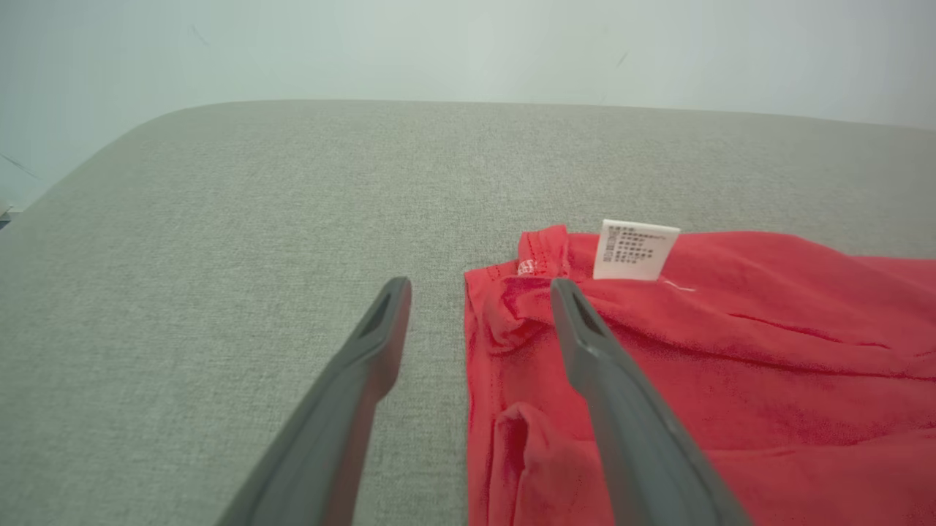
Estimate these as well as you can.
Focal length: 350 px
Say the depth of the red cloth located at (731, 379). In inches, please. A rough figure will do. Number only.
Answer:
6
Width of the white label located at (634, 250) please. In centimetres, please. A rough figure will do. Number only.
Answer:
3
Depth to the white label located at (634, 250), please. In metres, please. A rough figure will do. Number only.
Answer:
0.14
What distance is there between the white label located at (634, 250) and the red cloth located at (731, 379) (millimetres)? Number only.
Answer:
71
